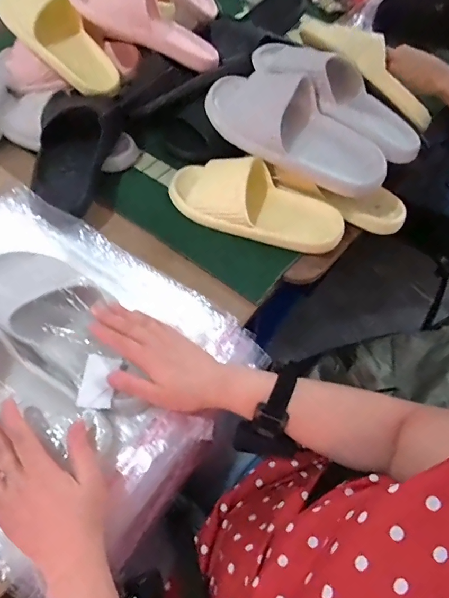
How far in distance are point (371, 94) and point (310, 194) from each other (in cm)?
20.1

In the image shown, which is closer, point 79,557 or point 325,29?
point 79,557

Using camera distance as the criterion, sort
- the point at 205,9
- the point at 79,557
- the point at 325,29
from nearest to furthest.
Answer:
the point at 79,557, the point at 325,29, the point at 205,9

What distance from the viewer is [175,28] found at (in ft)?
2.354

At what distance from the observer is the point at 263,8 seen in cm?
85.5

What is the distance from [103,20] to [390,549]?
2.524 ft

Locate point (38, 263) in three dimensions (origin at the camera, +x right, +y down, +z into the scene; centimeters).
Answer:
(-23.7, -4.5, 53.2)

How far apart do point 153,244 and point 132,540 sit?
383 millimetres

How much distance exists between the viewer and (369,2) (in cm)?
107.4

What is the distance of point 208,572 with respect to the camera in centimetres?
43.7

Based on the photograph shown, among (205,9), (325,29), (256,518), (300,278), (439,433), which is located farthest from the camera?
(205,9)

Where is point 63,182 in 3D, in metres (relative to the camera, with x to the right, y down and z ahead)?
(-0.236, -0.171, 0.613)

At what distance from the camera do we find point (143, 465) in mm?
428

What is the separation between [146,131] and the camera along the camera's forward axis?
70.6 centimetres

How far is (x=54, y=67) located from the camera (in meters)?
0.679

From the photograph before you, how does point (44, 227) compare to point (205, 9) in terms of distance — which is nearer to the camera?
point (44, 227)

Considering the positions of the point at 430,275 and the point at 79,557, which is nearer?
the point at 79,557

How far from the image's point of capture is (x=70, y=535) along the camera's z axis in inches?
14.28

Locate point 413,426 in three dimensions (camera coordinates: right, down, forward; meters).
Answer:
(0.198, 0.134, 0.410)

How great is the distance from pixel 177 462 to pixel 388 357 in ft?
2.817

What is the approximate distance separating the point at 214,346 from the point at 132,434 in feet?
0.453

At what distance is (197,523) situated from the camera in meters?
0.536

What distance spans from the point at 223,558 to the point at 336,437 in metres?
0.172
